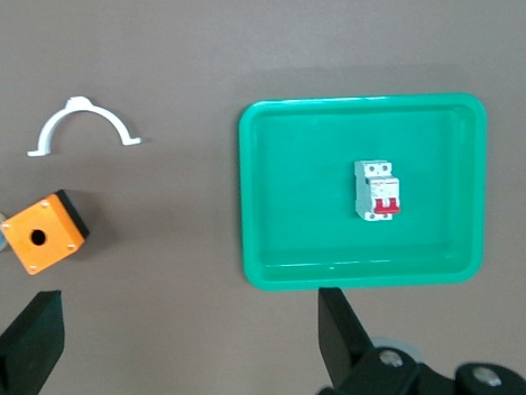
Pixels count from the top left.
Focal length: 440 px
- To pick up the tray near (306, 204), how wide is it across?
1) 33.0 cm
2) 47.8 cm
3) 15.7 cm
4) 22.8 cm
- 1
